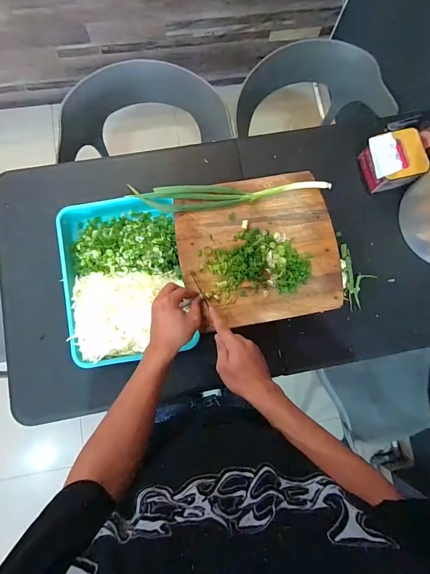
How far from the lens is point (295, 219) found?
2.050 ft

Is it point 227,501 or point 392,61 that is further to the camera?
point 392,61

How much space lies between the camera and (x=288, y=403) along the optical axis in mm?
486

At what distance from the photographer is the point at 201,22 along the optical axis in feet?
4.458

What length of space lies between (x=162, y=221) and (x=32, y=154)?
154.2cm

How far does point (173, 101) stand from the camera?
3.033ft

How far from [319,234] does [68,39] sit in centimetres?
139.6

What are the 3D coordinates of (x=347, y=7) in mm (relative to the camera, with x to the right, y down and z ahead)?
(527, -1107, 1265)

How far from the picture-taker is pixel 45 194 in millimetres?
764

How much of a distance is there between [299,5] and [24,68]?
4.014 feet

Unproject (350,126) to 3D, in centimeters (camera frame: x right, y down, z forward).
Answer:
(44.1, -52.0, 103.2)

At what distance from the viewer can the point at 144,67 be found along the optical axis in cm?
86.3

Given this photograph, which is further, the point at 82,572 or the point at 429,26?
the point at 429,26

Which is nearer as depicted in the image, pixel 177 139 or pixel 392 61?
pixel 392 61

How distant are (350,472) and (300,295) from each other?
296 mm

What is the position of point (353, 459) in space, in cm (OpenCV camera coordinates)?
(18.6, 23.2, 42.8)

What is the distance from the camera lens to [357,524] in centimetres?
27.2

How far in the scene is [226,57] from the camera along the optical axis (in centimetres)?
151.2

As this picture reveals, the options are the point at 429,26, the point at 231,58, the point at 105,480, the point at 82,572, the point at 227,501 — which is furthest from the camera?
the point at 231,58

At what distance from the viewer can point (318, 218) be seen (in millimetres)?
627

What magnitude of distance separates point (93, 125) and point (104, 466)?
0.878 meters

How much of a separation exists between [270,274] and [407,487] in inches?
47.34

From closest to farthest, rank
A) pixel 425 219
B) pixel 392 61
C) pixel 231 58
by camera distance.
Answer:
pixel 425 219 → pixel 392 61 → pixel 231 58
